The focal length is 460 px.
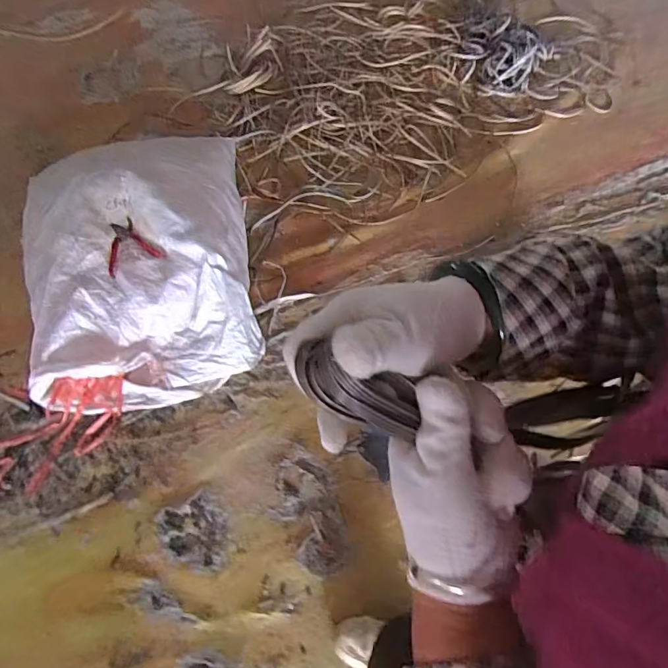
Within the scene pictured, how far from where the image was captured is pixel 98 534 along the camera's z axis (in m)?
1.107

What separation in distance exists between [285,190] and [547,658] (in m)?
1.533

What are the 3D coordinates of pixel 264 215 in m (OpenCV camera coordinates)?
(-0.232, -0.395, 1.529)

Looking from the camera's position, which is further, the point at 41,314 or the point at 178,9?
the point at 178,9

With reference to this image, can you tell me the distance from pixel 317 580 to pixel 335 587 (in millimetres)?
45

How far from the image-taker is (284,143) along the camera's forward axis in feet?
5.404

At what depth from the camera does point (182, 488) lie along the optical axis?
1.137m

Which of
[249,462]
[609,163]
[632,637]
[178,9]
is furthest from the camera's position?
[178,9]

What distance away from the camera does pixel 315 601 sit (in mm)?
1027

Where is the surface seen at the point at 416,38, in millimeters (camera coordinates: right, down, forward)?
(334, -1204, 1866)

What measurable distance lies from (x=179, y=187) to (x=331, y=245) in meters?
0.492

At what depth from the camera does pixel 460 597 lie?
21.9 cm

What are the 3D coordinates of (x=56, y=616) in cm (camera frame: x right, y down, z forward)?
(-62.4, 63.6, 103.0)

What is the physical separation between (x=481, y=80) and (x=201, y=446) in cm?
164.7

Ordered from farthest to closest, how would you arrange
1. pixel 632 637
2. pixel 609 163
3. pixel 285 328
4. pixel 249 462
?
pixel 609 163 > pixel 285 328 > pixel 249 462 > pixel 632 637

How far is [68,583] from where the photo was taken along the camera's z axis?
1.058 metres

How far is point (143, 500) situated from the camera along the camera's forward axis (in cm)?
112.4

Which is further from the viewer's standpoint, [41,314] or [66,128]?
[66,128]

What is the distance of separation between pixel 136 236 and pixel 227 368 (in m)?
0.483

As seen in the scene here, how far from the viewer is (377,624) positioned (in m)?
0.967

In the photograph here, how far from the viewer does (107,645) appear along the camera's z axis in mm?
1004

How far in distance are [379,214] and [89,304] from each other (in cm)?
91.5
